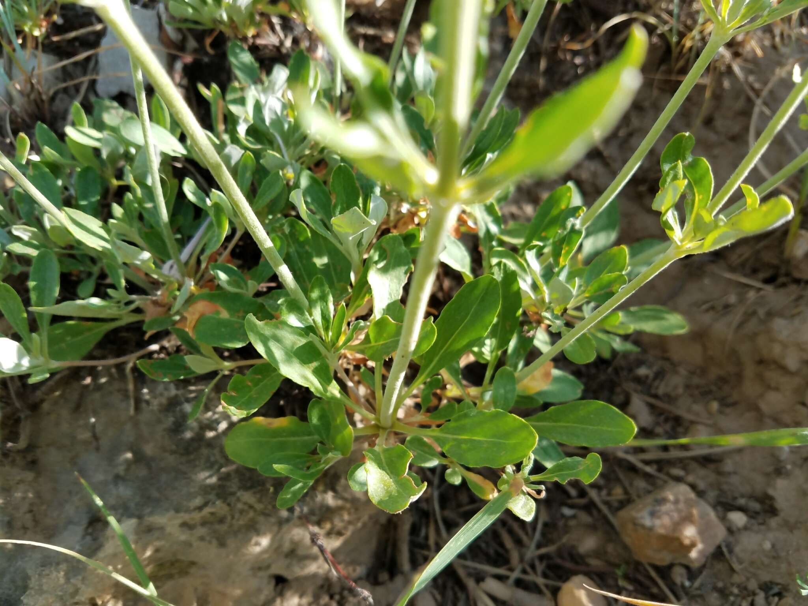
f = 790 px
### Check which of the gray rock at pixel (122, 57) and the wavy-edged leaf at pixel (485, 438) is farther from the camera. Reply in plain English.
the gray rock

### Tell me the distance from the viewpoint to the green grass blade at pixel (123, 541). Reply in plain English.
Its depth is about 23.1 cm.

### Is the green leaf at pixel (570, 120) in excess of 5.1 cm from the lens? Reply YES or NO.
YES

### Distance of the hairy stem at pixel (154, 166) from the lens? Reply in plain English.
Its depth is about 23.7 cm.

